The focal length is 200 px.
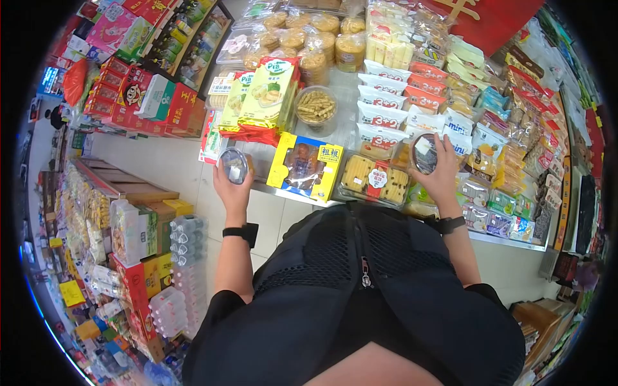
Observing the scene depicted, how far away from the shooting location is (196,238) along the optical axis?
1257 millimetres

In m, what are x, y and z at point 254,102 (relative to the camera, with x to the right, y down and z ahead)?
(-0.157, -0.226, 0.456)

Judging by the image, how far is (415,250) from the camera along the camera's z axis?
0.719ft

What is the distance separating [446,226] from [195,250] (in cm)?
153.2

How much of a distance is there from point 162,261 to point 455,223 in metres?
1.672

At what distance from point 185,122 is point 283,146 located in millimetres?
1229

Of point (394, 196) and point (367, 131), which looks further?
point (394, 196)

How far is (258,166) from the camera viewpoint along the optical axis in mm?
645

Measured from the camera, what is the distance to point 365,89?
0.470 metres

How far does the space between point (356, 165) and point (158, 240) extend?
1366mm

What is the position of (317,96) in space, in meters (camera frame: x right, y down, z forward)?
(0.006, -0.252, 0.495)

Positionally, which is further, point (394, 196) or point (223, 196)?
point (394, 196)

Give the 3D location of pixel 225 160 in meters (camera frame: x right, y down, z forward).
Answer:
(-0.252, -0.083, 0.510)

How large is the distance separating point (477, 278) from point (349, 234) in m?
0.320

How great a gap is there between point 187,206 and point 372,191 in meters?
1.477

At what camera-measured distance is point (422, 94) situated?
45.9 centimetres

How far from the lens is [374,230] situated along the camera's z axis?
0.257 m

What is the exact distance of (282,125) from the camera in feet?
1.667

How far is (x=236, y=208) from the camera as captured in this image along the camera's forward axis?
456 millimetres

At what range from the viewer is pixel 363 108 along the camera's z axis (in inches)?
18.61
